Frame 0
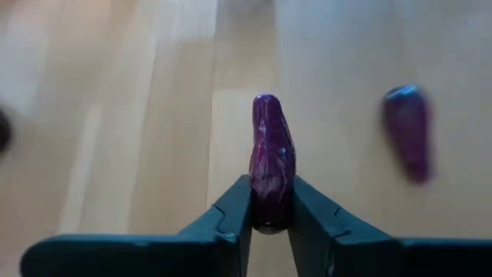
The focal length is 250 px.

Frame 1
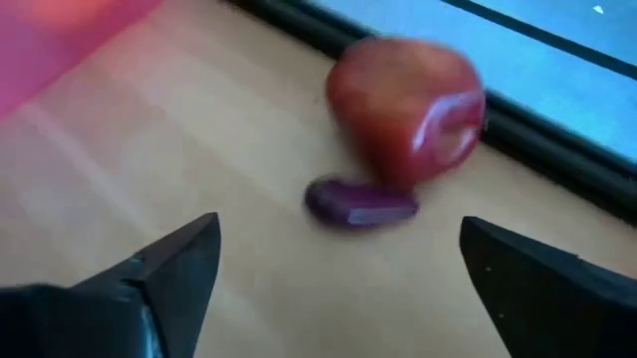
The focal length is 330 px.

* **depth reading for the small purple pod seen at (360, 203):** 15.6 cm.
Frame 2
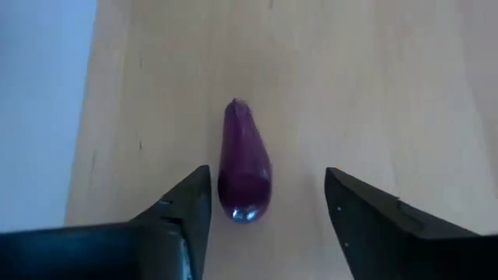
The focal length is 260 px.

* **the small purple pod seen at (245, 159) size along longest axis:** 5.7 cm.
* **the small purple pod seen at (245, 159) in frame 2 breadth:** 2.2 cm.
